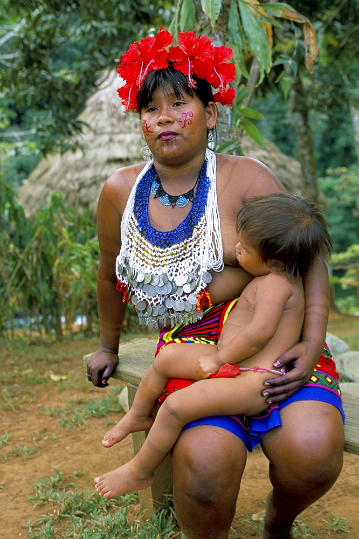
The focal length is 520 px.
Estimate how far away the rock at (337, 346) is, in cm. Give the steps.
Edges: (327, 332), (339, 355)
Actual size ≈ 22.3 cm
Size in the image = √((339 - 327)² + (355 - 332)²) = 26 px
Depth = focal length · actual size / size in the image = 520 · 22.3 / 26 = 446.0 cm
